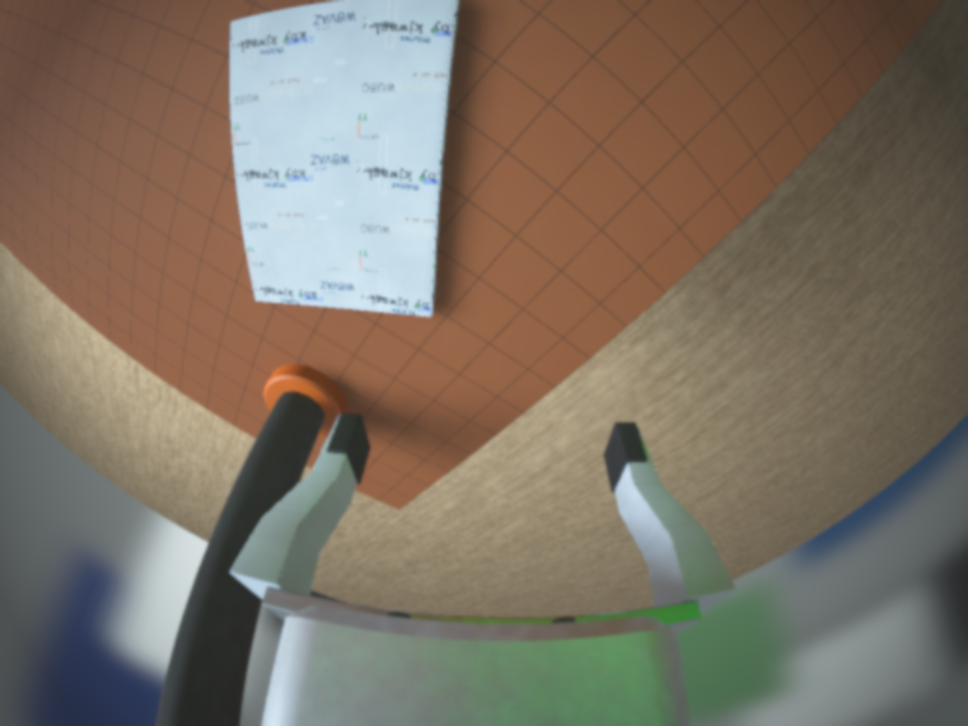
Question: From fingertips to the book near (342, 150), what's the distance, in inches?
Answer: The separation between the fingertips and the book near (342, 150) measures 8.3 inches.

Question: Relative to the hand, does the spot at pixel (536, 120) fall on the left or right?
Answer: Relative to my fingers, the spot at pixel (536, 120) is on my right.

Question: Need to know: does aligning with the spot at pixel (288, 310) require a leftward move of the jaws?
Answer: yes

Question: In gripper-forward terms, how far away is the spot at pixel (452, 5) from the tips, in inches?
Answer: The axial distance from the jaws to the spot at pixel (452, 5) is 6.5 inches.

